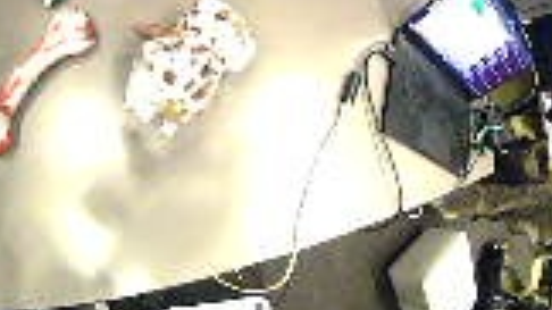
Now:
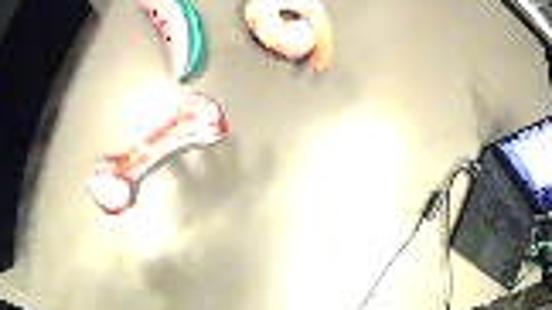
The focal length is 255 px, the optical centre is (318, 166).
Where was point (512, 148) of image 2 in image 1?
[425, 25]
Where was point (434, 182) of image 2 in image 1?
[346, 66]
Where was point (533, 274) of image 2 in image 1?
[483, 161]
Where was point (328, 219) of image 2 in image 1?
[230, 112]
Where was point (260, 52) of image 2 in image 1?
out of view
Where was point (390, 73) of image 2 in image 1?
out of view
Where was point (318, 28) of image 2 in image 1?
out of view
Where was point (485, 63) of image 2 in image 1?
out of view
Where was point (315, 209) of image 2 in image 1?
[211, 103]
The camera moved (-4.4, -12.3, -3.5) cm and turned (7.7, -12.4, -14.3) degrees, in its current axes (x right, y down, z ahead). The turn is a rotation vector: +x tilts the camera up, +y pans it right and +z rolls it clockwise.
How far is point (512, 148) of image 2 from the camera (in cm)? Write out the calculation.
Same point in image 1: (425, 25)
Lens distortion: too large to triangulate
Estimated depth ≈ 49.0 cm
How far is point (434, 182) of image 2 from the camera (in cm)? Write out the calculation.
Same point in image 1: (346, 66)
Lens distortion: too large to triangulate
Estimated depth ≈ 46.6 cm
